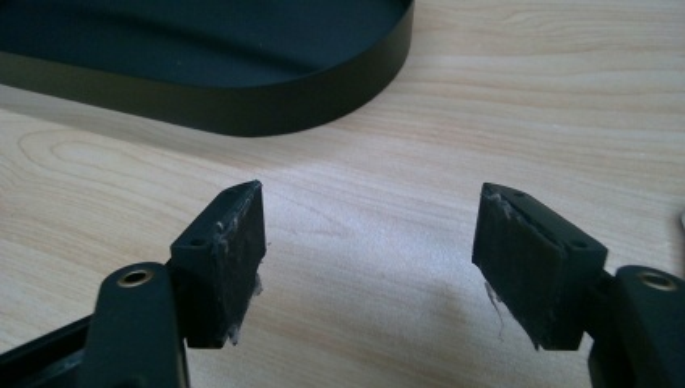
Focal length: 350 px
tray visible? True or false?
True.
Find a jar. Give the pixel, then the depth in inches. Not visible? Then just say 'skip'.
skip
